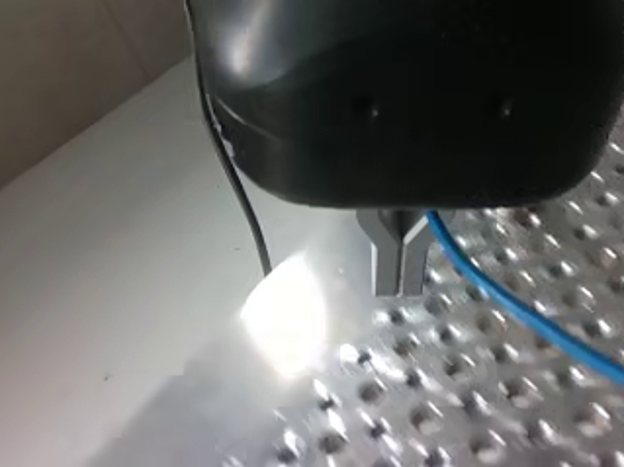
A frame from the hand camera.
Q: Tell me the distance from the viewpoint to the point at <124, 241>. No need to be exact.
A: Approx. 5 ft.
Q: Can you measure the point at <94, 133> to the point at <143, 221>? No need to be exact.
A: Approx. 3 ft.
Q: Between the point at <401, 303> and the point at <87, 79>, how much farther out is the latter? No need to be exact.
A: Approx. 7 ft.
